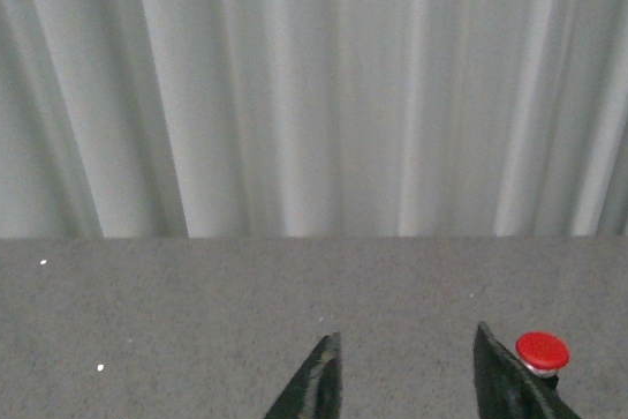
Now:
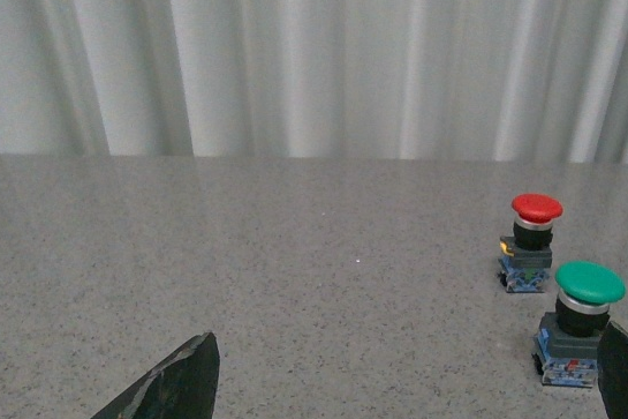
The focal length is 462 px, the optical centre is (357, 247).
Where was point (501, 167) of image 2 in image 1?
[502, 246]
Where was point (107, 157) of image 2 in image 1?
[101, 241]
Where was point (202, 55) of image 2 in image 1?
[194, 141]
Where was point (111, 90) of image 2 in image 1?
[102, 176]
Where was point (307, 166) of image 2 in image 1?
[304, 247]
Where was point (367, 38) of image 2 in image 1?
[362, 119]
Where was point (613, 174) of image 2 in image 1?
[617, 251]
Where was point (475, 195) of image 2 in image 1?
[476, 286]
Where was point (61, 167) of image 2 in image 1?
[54, 254]
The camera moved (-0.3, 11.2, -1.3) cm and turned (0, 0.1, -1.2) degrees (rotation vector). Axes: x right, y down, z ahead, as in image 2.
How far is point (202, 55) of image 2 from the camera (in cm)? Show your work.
Match in image 1: (194, 141)
Lens distortion: small
Without the rotation = (194, 141) rotated by (0, -0.1, 1.2) degrees = (195, 138)
Shift in y = 138 − 55 = 83 px
Pixels from centre = 138 − 247 = -109 px
Depth = (focal length × move down − pixels from centre × move ahead) ÷ shift = (462 × 11.2 − (-109) × (-1.3)) ÷ 83 = (5174.4 − 141.7) ÷ 83 = 5032.7 ÷ 83 = 60.6 cm
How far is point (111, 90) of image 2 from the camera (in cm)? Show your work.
Match in image 1: (102, 176)
Lens distortion: small
Without the rotation = (102, 176) rotated by (0, -0.1, 1.2) degrees = (102, 171)
Shift in y = 171 − 90 = 81 px
Pixels from centre = 171 − 247 = -76 px
Depth = (focal length × move down − pixels from centre × move ahead) ÷ shift = (462 × 11.2 − (-76) × (-1.3)) ÷ 81 = (5174.4 − 98.8) ÷ 81 = 5075.6 ÷ 81 = 62.7 cm
